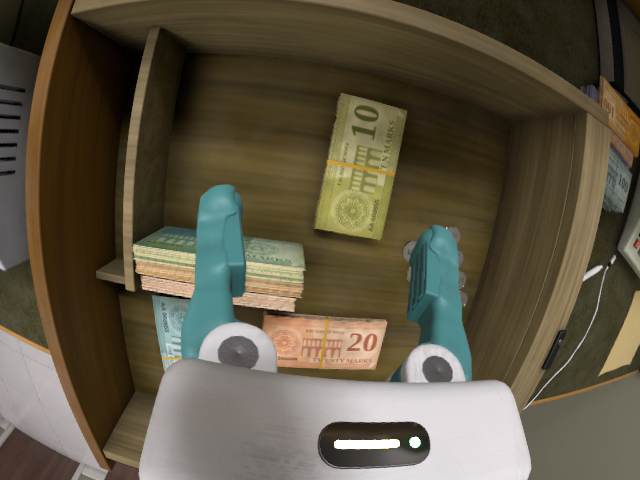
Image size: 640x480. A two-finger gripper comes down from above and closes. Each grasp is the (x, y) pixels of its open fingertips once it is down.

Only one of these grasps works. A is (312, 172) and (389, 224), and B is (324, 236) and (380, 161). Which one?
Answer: A

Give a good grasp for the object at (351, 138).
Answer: [[313, 158], [401, 177]]

